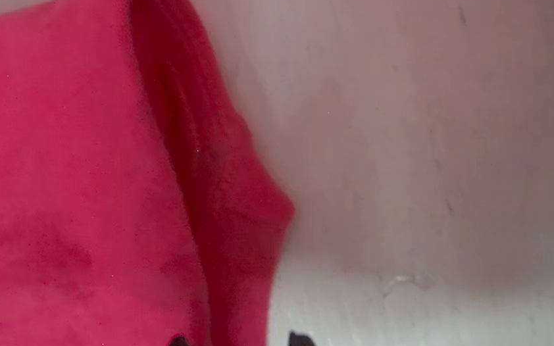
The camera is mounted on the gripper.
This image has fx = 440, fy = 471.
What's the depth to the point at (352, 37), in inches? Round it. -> 4 in
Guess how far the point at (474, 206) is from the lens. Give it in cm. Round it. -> 11 cm
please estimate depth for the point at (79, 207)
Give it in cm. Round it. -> 11 cm
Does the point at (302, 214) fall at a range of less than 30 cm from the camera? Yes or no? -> yes
